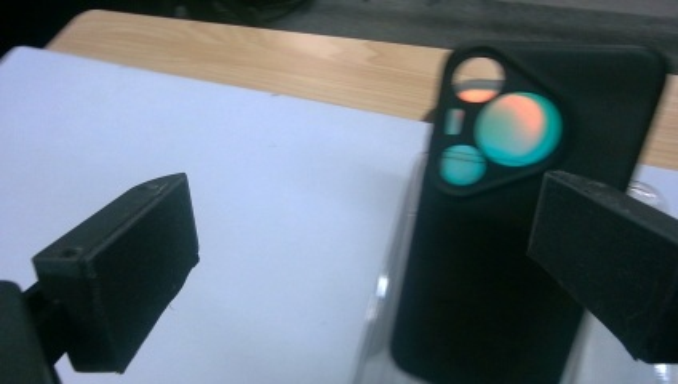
the black phone case at (512, 224) depth from viewpoint: 146 mm
farther one between the surface at (570, 236) and the surface at (507, 216): the surface at (507, 216)
the surface at (480, 103) depth: 141 mm
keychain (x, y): no keychain in view
